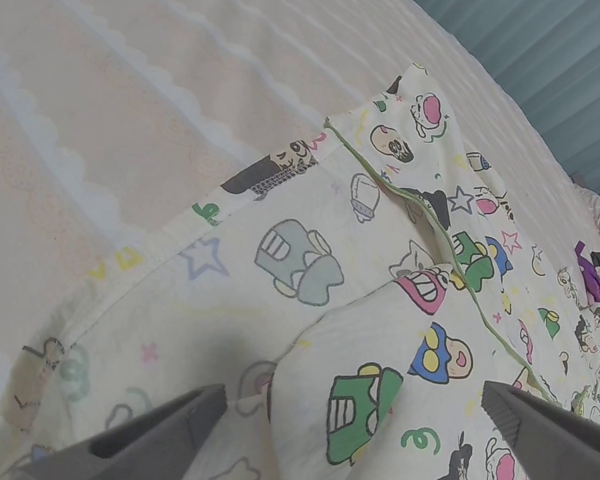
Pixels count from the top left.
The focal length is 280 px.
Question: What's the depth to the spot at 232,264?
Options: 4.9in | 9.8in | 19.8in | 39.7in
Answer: 4.9in

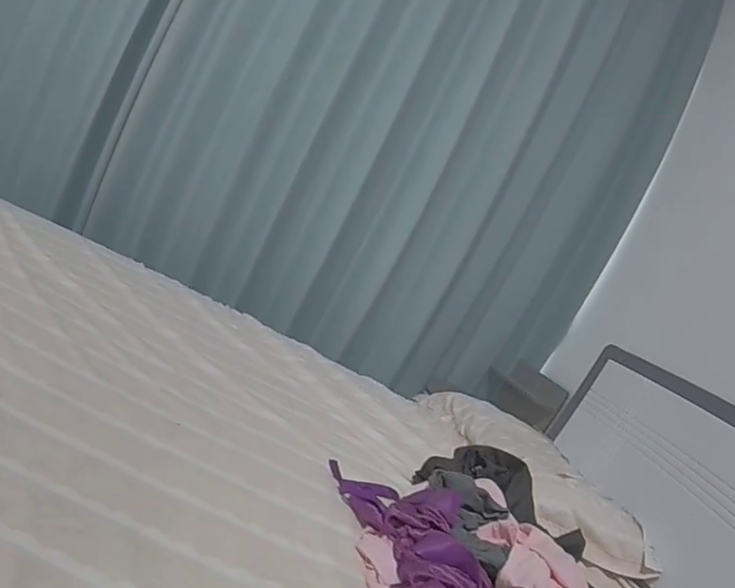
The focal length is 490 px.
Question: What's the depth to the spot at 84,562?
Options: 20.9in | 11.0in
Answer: 11.0in

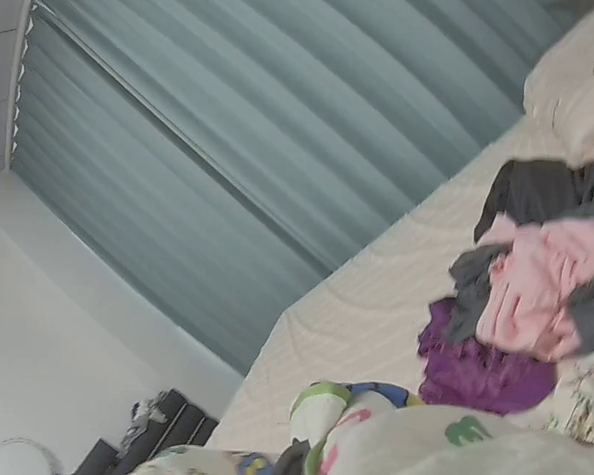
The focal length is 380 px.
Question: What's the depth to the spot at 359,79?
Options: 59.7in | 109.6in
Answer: 59.7in

